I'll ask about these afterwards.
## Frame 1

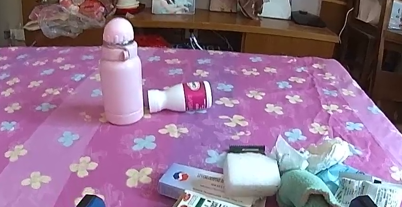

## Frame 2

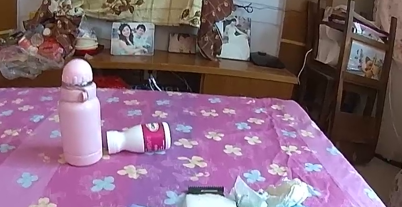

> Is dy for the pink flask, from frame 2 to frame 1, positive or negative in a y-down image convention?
negative
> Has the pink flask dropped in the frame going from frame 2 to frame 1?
no
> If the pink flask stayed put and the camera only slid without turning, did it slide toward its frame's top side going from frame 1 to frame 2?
yes
